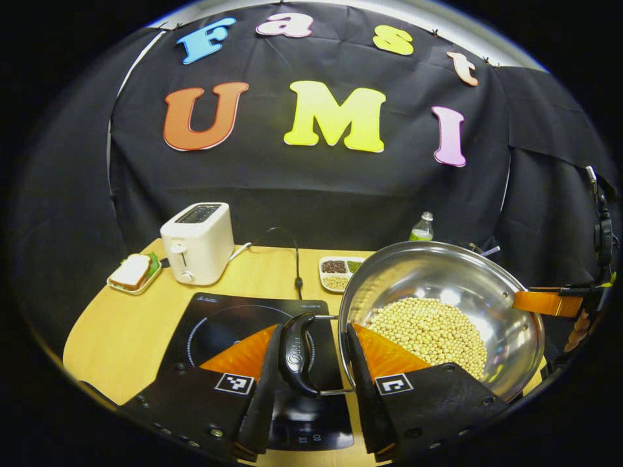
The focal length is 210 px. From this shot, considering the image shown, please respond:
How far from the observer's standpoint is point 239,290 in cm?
42.4

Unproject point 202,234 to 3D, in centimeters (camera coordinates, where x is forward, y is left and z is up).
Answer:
(37.7, 21.9, -0.1)

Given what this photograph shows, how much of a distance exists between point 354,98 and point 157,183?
75.9cm

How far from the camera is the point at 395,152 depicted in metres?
0.62

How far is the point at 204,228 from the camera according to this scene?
1.261ft

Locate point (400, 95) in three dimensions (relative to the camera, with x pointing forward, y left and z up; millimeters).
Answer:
(539, -312, 575)

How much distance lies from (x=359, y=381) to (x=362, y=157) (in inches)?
26.99

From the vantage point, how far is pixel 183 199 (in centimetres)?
61.6

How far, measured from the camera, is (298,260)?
1.828 ft

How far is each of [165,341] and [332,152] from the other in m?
0.71

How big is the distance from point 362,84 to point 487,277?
74.6 centimetres

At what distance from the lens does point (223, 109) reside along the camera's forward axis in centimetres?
51.9

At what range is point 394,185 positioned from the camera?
67.0cm

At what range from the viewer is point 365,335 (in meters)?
0.12

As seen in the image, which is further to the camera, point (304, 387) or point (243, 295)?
point (243, 295)

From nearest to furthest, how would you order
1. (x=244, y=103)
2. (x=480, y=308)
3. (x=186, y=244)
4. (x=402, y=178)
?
(x=480, y=308)
(x=186, y=244)
(x=244, y=103)
(x=402, y=178)

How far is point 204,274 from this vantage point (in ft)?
1.33

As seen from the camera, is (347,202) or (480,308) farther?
(347,202)

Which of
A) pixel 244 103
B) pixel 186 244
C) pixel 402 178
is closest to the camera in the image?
pixel 186 244

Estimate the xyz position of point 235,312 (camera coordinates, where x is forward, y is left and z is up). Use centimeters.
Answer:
(31.1, 12.9, -15.1)

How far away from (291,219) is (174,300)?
0.46m

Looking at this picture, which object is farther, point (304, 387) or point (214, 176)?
point (214, 176)

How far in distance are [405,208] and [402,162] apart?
0.640 feet
